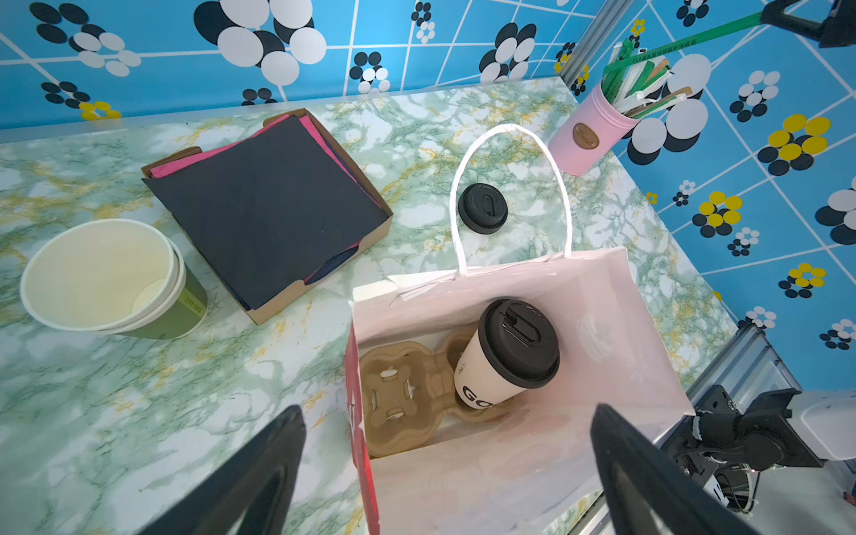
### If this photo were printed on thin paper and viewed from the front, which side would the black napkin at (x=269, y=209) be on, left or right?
left

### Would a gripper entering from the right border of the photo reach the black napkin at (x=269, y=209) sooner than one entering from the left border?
no

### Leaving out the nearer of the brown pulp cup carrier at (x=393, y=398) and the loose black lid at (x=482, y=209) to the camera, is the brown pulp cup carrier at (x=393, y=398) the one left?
no

